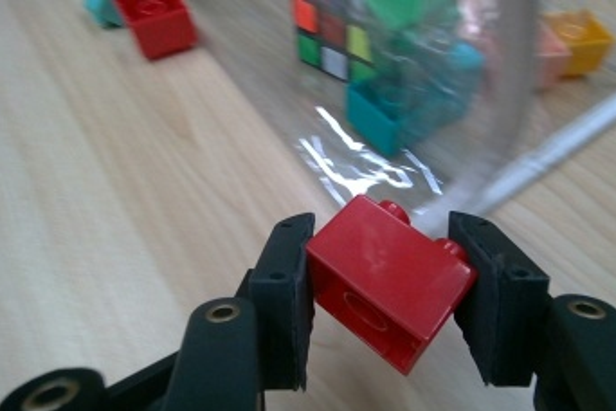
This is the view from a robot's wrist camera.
The red block at pixel (393,276) lies at roughly three inches from the camera.
The physical width of the red block at pixel (393,276) comes out to one inch.
